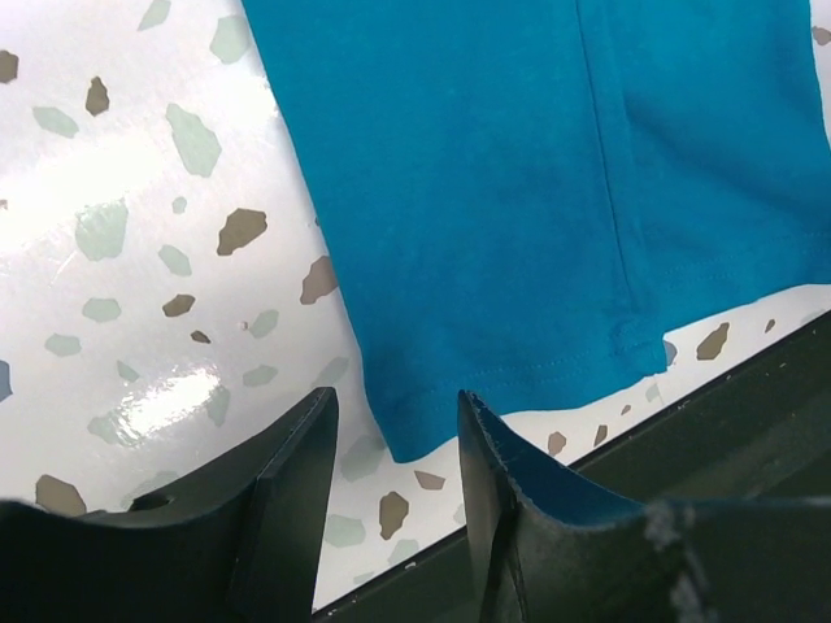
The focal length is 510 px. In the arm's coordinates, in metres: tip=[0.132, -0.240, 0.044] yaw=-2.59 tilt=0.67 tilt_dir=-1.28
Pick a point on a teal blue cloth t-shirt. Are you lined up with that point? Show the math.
Teal blue cloth t-shirt: at (549, 182)
Where the gripper would land if it went straight down: (381, 368)
Error right in the picture ≈ 0.061 m
Error up in the picture ≈ 0.065 m
Picture right, in the arm's axes = (cos(yaw), sin(yaw)) = (cos(-2.59), sin(-2.59)) = (-0.852, -0.524)
Picture up, in the arm's axes = (-sin(yaw), cos(yaw)) = (0.524, -0.852)
Move = error right × picture right + error up × picture up = 0.061 × (-0.852, -0.524) + 0.065 × (0.524, -0.852) = (-0.018, -0.087) m
Target = tip + move = (0.132, -0.240) + (-0.018, -0.087) = (0.114, -0.327) m
Length of the move = √((-0.018)² + (-0.087)²) = 0.089 m
Lined up (within 0.02 m)? 0.089 ≥ 0.02, so no
